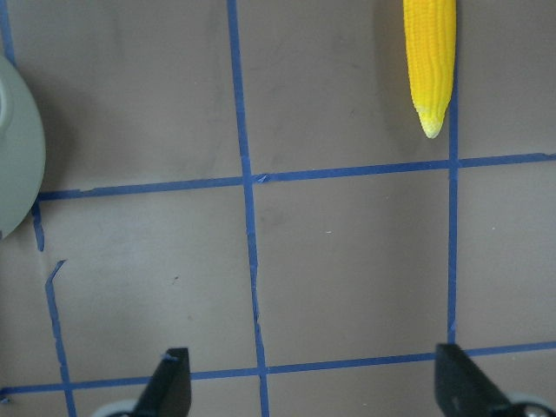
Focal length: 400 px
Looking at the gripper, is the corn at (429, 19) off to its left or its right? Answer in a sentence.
I'm going with right.
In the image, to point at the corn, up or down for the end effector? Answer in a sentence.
It's up.
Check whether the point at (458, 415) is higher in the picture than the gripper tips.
No.
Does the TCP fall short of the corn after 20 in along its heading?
no
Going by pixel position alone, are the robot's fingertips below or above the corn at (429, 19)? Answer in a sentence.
The robot's fingertips appear below the corn at (429, 19) in the picture.
